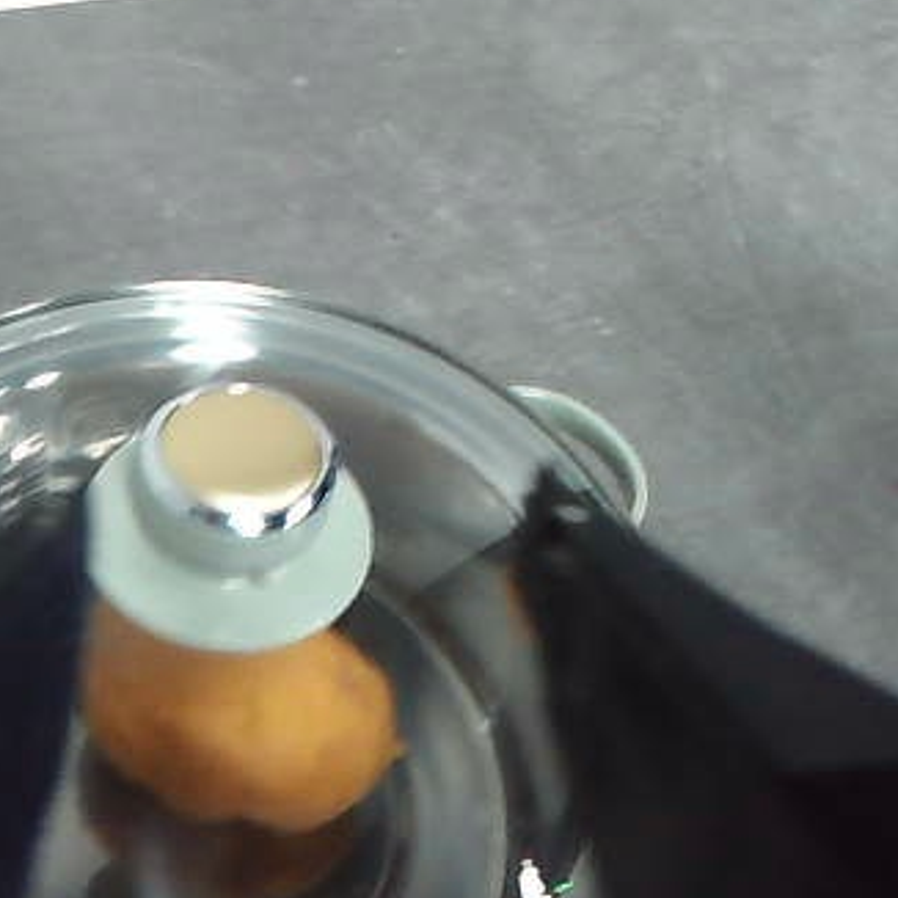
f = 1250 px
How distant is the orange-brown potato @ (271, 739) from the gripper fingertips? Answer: roughly 227mm
